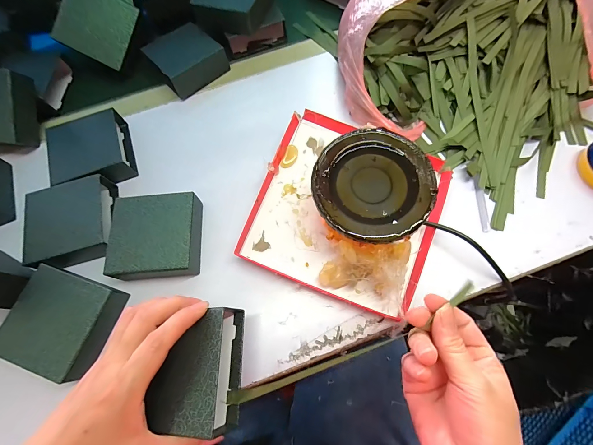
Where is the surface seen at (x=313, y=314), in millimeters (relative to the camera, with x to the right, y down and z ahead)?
(19, 100, 314)

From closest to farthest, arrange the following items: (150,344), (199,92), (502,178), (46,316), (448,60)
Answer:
(150,344) → (46,316) → (502,178) → (448,60) → (199,92)

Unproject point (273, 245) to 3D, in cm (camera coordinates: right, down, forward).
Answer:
(-2.7, 2.7, 33.6)

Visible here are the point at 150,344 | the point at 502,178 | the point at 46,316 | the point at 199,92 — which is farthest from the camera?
the point at 199,92

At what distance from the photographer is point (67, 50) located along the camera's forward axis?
42.7cm

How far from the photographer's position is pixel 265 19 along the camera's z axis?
42.5 cm

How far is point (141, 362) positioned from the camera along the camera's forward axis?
211mm

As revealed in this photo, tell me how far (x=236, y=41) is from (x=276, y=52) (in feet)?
0.211

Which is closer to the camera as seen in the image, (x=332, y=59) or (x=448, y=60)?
(x=448, y=60)

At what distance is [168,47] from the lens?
422 millimetres

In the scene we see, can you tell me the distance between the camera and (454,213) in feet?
1.144

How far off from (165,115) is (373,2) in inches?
12.71

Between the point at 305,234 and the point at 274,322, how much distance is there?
10.4 centimetres

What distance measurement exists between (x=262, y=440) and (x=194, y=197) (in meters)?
0.344

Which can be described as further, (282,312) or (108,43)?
(108,43)

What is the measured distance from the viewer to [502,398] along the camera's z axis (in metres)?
0.205

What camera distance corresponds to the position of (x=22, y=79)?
372 millimetres

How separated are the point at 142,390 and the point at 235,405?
0.251 feet

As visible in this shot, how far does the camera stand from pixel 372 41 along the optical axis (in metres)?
0.377

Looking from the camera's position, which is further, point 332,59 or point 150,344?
point 332,59

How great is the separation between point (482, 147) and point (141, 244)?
0.426 meters

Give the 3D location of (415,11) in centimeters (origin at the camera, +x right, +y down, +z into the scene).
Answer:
(15.6, -27.6, 37.5)

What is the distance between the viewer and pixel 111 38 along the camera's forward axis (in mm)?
408
